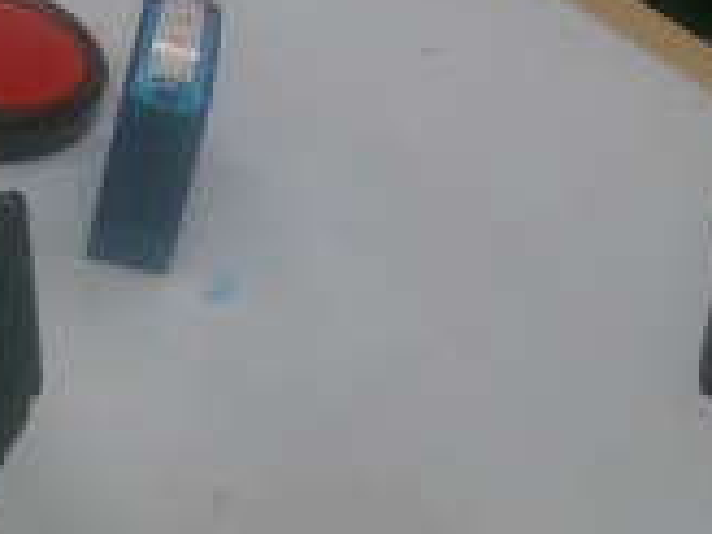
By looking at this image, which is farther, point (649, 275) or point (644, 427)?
point (649, 275)

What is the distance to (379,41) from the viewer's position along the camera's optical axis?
35.6cm

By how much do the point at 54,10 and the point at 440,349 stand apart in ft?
0.50

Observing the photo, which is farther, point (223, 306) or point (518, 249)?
point (518, 249)

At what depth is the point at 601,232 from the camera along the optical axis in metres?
0.32

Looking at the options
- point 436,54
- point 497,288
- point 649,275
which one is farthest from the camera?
point 436,54

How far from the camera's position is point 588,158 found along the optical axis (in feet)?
1.14

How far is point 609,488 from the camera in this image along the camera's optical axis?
240 millimetres

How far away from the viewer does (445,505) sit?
0.720 feet

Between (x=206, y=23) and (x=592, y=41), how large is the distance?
0.787 ft

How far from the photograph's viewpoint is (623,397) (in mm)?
265

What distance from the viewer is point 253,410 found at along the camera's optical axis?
0.22 metres

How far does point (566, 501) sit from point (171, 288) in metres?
0.11

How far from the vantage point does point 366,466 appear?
0.720ft

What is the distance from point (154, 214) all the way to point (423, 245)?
0.09 meters

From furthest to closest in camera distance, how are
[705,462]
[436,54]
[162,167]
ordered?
1. [436,54]
2. [705,462]
3. [162,167]

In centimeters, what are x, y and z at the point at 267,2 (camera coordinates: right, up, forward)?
(-3.4, 10.0, 34.9)

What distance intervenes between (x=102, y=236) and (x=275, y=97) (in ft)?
0.33

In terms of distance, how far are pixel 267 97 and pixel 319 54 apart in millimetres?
39

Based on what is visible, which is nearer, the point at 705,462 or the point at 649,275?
the point at 705,462

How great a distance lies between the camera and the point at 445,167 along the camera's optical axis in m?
0.31

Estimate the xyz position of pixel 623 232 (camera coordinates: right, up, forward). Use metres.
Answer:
(0.089, 0.012, 0.321)

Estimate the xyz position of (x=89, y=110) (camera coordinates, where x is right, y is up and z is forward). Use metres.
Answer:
(-0.074, 0.044, 0.257)
